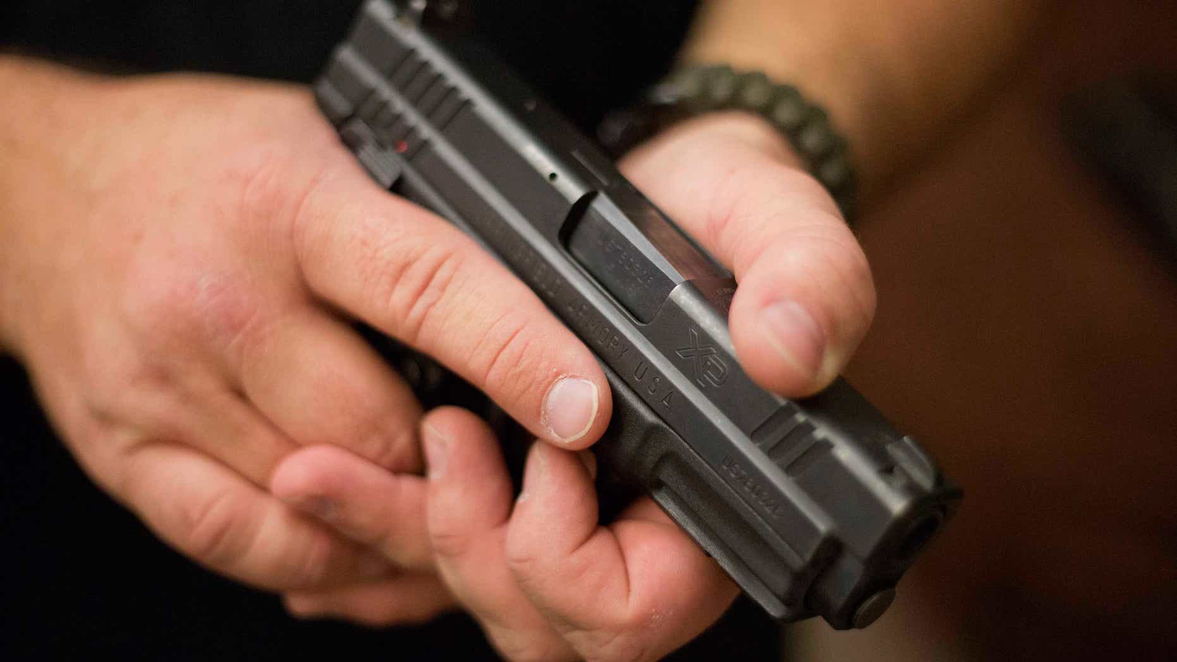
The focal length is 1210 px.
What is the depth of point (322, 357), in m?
0.317
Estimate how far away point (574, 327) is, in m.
0.279
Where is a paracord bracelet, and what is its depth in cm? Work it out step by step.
Pixel: (746, 98)
Edge pixels: (610, 114), (845, 144)
Span in the image = √((845 − 610)² + (144 − 114)²) = 237 px
Physical span ≈ 7.0 cm
Distance = focal length × physical span ÷ span in the image = 1210 × 7.0 ÷ 237 = 35.7 cm
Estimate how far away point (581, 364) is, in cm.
27.1
